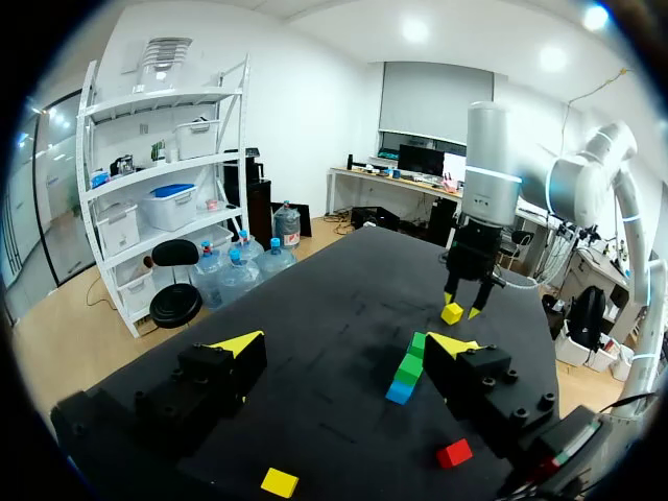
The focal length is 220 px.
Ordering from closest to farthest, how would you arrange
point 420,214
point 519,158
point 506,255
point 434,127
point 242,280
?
point 519,158 → point 242,280 → point 506,255 → point 434,127 → point 420,214

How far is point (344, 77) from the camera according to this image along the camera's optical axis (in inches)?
83.99

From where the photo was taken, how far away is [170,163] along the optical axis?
918 millimetres

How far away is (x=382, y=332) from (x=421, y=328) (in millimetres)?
78

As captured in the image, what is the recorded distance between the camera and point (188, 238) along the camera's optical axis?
130.1 centimetres

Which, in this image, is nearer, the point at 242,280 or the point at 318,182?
the point at 242,280

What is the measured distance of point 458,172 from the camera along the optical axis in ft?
7.786

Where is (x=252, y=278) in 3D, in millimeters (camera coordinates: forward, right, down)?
(1108, -494, 125)

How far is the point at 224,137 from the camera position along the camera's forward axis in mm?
1461

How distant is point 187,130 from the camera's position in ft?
2.924

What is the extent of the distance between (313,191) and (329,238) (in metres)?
0.687

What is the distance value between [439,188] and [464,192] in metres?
2.212

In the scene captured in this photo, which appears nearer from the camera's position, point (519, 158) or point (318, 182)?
point (519, 158)

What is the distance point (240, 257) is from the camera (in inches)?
48.28

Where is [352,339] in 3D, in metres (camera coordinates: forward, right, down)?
(0.353, 0.014, 0.143)

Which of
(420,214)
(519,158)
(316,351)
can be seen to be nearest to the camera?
(519,158)

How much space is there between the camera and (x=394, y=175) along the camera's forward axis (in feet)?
7.915

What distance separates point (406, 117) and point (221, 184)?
2.502 meters

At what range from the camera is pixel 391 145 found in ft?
9.637

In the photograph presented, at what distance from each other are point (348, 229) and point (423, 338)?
95.38 inches

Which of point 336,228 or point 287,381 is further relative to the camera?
point 336,228

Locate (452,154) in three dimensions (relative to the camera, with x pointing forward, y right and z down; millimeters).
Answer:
(2313, 1362, -1256)

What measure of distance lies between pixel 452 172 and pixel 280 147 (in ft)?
6.781
